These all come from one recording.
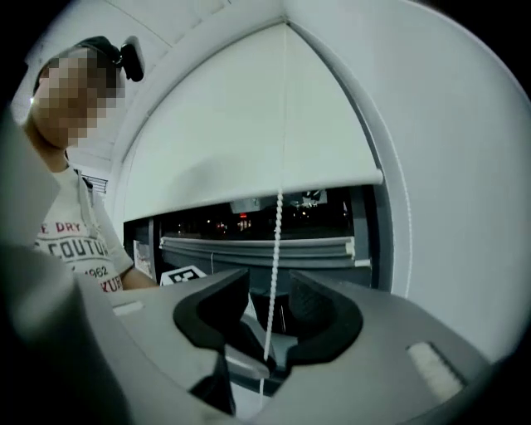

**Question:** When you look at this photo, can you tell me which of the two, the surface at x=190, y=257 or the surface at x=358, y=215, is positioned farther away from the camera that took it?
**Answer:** the surface at x=190, y=257

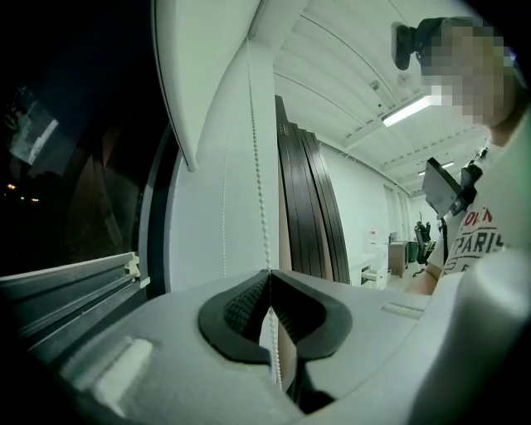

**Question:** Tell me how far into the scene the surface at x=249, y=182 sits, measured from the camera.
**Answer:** 29.1 cm

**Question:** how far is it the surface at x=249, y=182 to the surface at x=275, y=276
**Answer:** 23.7 cm

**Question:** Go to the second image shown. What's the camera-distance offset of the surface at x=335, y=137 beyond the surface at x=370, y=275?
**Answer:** 77.8 cm

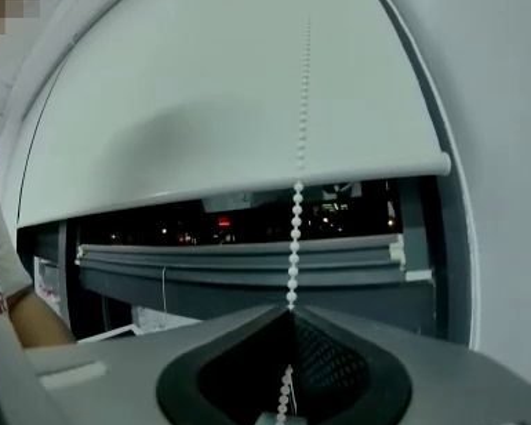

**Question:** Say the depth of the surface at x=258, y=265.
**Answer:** 29.9 cm

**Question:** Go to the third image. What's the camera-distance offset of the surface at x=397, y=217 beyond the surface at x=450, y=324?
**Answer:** 7.6 cm

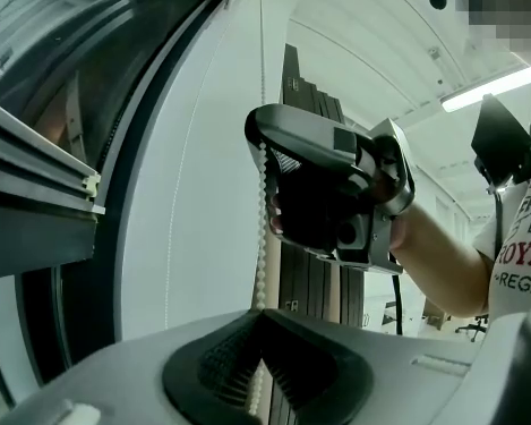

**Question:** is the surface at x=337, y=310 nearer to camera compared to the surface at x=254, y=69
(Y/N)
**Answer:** N

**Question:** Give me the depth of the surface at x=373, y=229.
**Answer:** 12.6 cm

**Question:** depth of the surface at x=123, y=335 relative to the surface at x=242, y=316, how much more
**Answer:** 11.0 cm

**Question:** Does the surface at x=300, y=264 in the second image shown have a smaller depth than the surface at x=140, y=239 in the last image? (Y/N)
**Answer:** N

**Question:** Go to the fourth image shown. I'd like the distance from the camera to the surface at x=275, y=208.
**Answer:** 15.3 cm

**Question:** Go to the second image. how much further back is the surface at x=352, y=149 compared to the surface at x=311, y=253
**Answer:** 160.0 cm

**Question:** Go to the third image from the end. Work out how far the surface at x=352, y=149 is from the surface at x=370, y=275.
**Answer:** 226.7 cm

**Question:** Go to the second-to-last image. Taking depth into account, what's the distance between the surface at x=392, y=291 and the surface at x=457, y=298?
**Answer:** 8.1 cm

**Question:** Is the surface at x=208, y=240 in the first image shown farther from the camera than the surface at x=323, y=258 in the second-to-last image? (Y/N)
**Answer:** Y

